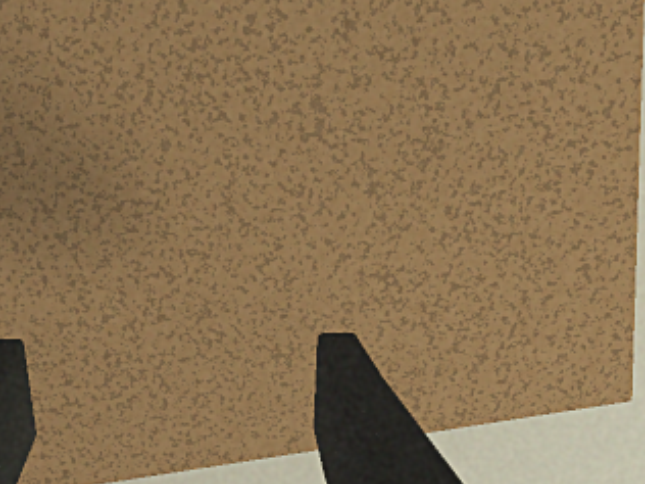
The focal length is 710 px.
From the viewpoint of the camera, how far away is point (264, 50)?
0.183 meters

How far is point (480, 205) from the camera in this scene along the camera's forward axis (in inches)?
8.03

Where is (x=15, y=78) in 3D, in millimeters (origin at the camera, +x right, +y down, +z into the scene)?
(-80, -43, 177)

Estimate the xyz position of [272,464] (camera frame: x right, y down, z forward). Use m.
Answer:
(-0.019, 0.083, 0.260)

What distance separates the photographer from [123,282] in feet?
0.656

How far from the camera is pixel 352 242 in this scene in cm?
20.4

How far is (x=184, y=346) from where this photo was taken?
0.209 m

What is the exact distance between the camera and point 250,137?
190 millimetres

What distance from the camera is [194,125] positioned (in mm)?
187

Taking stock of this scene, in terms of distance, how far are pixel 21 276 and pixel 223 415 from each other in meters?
0.076

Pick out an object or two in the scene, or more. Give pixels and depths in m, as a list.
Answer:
- box [158, 160]: 0.189 m

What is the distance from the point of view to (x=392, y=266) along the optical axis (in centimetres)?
20.8
